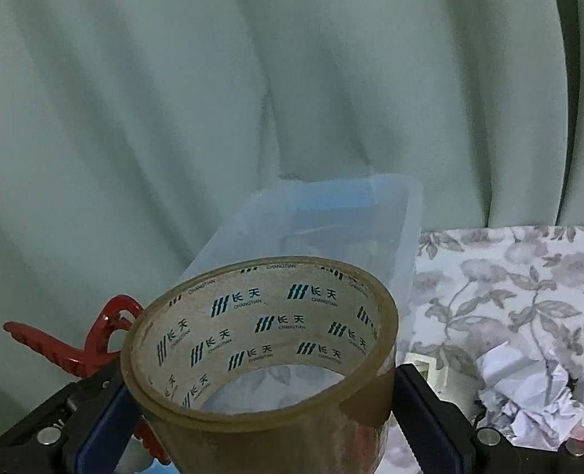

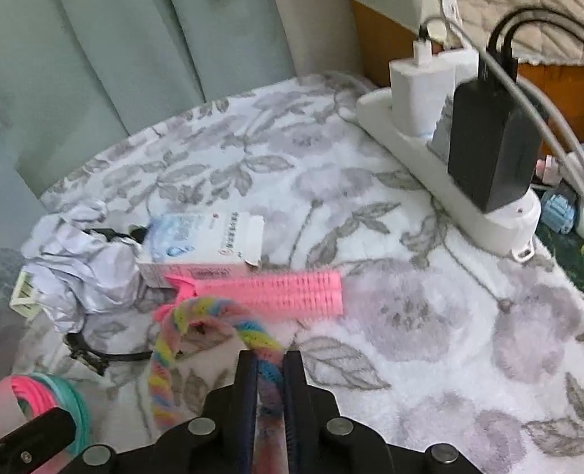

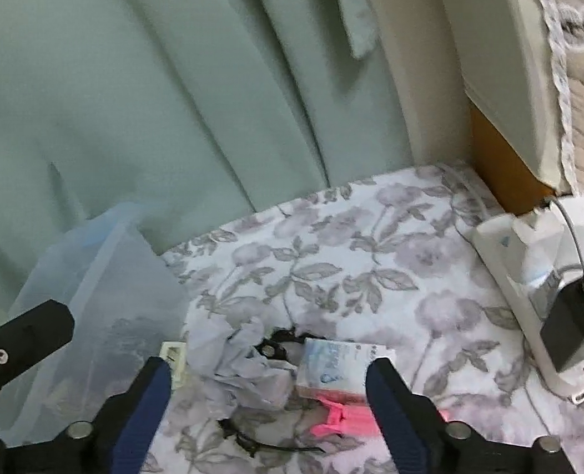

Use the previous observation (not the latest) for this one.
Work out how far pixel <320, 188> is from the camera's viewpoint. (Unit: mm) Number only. 254
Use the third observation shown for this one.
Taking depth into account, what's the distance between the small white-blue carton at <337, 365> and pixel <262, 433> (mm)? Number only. 95
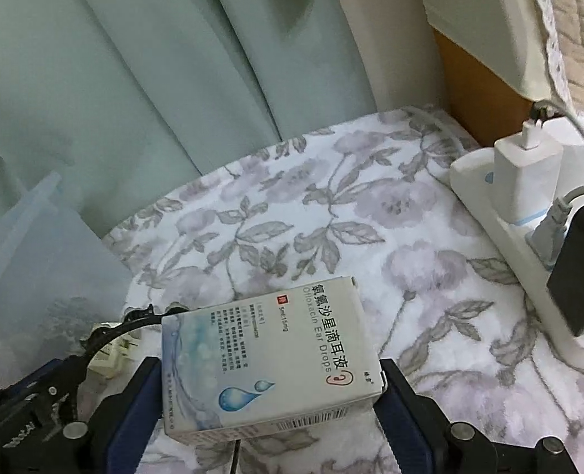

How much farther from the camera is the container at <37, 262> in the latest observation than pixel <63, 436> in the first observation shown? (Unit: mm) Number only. 183
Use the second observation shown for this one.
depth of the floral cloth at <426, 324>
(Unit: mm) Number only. 162
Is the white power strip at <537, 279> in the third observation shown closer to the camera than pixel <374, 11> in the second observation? yes
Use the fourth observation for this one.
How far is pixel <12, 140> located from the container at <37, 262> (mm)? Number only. 230
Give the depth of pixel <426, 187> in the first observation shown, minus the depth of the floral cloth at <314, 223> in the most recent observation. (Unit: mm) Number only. 112
